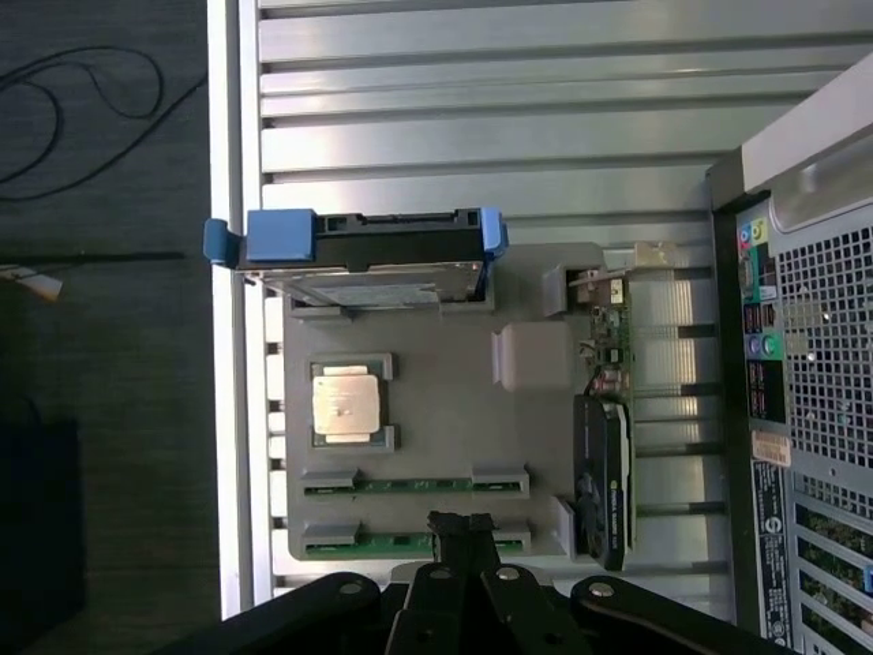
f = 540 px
[request] will need to grip the bare processor near (344,407), how wide is it
Answer in a sentence.
[reply] The estimated width of the bare processor near (344,407) is 1.8 in.
[request] For this photo, is the slatted silver metal table near (478,82) or the hard drive near (360,266) closer to the camera? Answer in a sentence.
[reply] Out of the slatted silver metal table near (478,82) and the hard drive near (360,266), closest to the camera is the hard drive.
[request] For the log: distance between the ram near (397,541) and the grey holder near (450,438)? Answer in a sentence.
[reply] The direct distance between the ram near (397,541) and the grey holder near (450,438) works out to 2.9 in.
